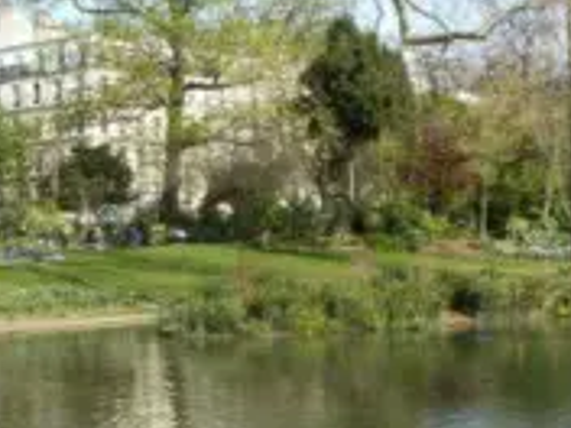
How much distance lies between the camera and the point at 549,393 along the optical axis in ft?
69.8

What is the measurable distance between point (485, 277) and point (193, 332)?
20.5 feet

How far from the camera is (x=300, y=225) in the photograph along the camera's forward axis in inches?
1991

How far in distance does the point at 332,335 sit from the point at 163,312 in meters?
4.62

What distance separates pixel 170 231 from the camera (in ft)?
180

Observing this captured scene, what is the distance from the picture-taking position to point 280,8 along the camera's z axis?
54.0 metres

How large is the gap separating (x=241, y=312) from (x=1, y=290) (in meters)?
6.75

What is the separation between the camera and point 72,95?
6100 cm

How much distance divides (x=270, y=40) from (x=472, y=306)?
66.2ft

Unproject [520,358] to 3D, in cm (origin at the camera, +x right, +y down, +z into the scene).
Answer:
(388, 241, 2590)

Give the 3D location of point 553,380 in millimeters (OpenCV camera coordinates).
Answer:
(3872, 2447, 22641)

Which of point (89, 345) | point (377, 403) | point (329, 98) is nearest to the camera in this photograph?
point (377, 403)

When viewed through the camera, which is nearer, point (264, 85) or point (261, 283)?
point (261, 283)

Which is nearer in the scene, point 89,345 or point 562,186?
point 89,345

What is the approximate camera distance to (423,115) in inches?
2413

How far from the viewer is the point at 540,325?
31.4 meters

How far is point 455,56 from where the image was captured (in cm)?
6180

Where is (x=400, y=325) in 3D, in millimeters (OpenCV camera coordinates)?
(2301, 2253, 31683)

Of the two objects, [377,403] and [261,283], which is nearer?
[377,403]

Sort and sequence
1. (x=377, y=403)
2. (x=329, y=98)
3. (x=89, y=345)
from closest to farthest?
(x=377, y=403)
(x=89, y=345)
(x=329, y=98)

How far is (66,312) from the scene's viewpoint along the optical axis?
36.0 metres

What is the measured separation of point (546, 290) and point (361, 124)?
21966mm

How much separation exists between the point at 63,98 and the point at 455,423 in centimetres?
4471
